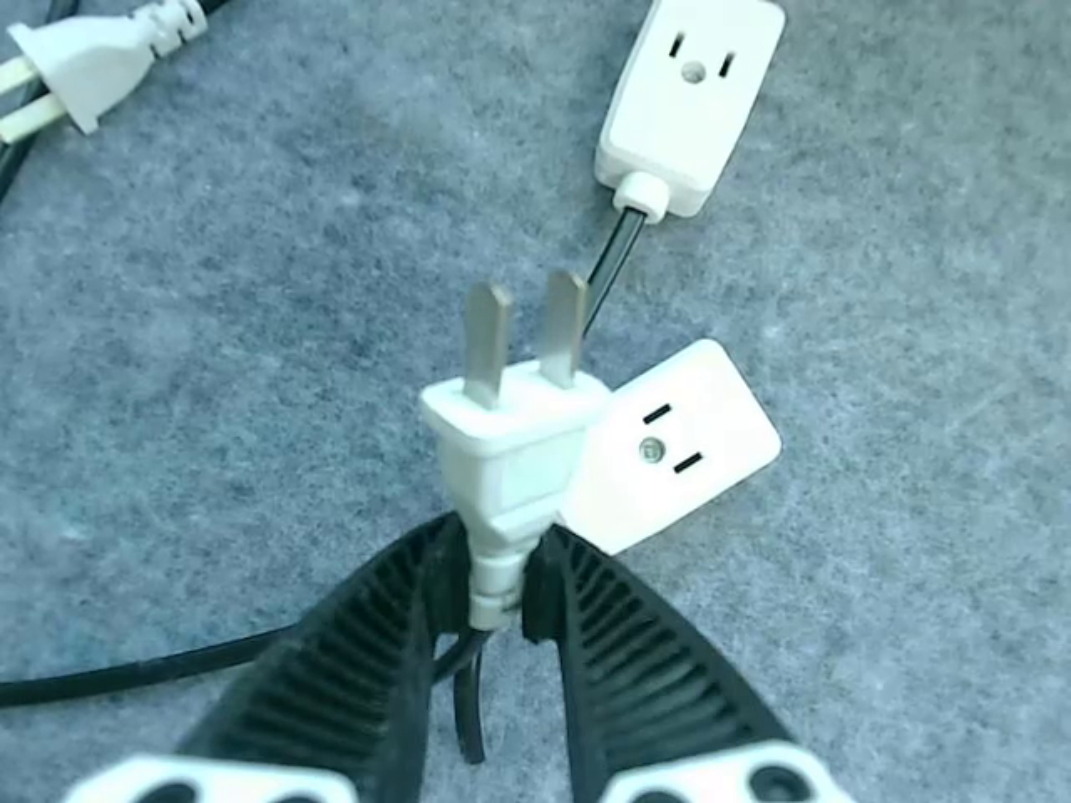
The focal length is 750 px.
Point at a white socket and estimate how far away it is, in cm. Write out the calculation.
Location: (670, 447)
Edge pixels: (616, 390), (691, 511)
Size in the image = √((691 - 616)² + (511 - 390)²) = 142 px
Real size ≈ 2.9 cm
Distance from the camera = focal length × real size / size in the image = 750 × 2.9 / 142 = 15.3 cm
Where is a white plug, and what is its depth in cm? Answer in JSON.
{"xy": [512, 444], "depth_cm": 10.1}
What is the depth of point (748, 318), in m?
0.18
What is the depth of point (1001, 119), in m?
0.19
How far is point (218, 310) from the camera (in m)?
0.17
